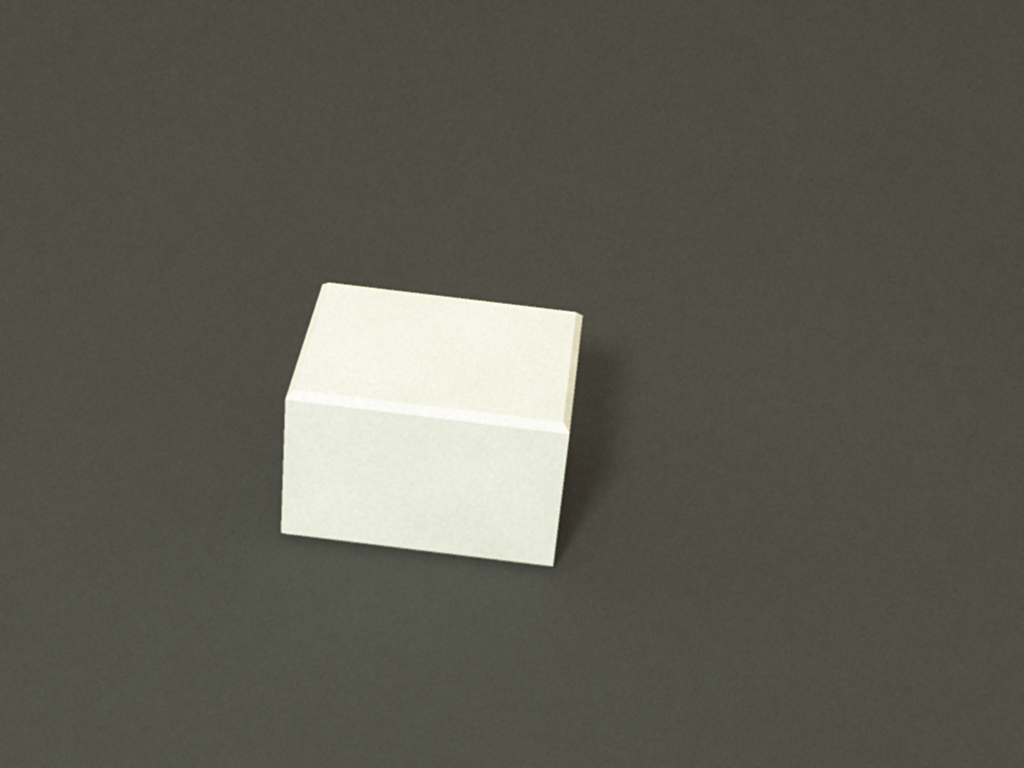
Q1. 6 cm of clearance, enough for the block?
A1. Yes

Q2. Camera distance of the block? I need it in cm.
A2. 33.6 cm

